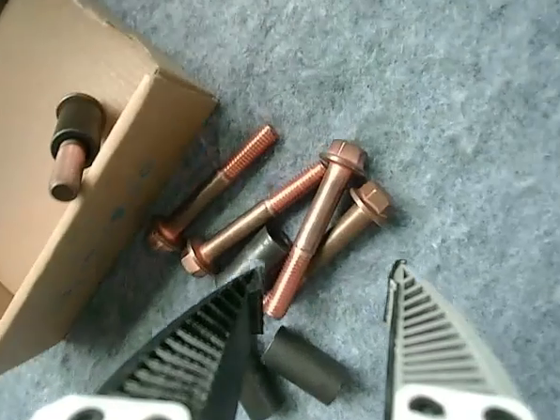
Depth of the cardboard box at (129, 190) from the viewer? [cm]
Approximately 17.5 cm
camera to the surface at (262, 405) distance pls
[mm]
Approximately 180 mm
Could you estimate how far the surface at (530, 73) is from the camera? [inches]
Approximately 6.1 in
